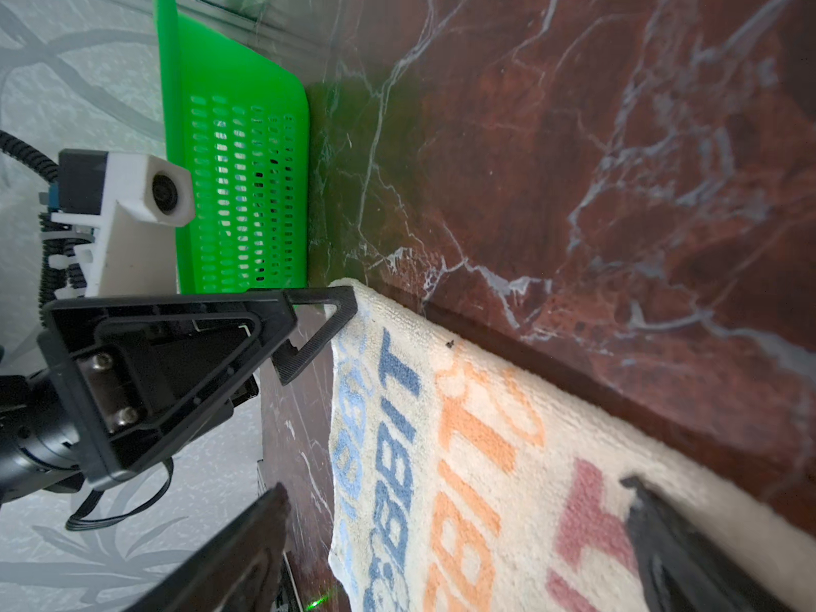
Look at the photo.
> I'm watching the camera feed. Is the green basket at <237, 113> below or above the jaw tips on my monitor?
above
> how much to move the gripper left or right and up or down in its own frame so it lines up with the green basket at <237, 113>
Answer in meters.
left by 0.153 m, up by 0.093 m
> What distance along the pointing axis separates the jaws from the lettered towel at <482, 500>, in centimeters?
3.2 cm
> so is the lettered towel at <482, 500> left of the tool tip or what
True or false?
false
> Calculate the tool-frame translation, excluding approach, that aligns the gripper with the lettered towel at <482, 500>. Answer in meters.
right by 0.013 m, down by 0.043 m
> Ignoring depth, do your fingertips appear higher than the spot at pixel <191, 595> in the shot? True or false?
true
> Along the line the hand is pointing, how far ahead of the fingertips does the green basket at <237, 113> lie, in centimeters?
22.1 cm
